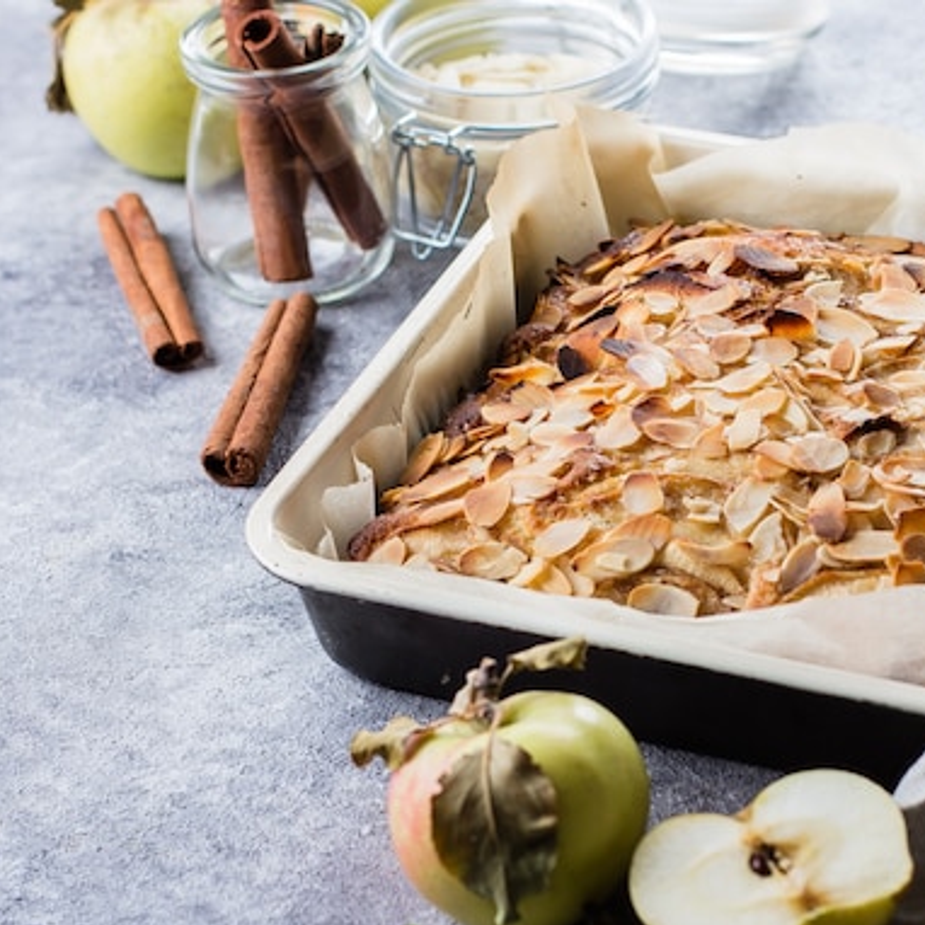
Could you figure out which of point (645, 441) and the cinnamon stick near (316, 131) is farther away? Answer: The cinnamon stick near (316, 131).
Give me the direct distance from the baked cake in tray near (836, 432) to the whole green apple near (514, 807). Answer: 18.3cm.
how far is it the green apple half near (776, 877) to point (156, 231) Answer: 47.8cm.
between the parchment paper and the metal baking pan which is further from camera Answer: The parchment paper.
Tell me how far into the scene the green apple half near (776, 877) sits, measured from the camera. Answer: 73.1cm.
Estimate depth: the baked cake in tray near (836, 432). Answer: 85.0cm.
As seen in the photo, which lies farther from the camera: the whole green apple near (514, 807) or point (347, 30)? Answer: Point (347, 30).
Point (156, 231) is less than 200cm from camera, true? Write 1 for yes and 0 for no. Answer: 1
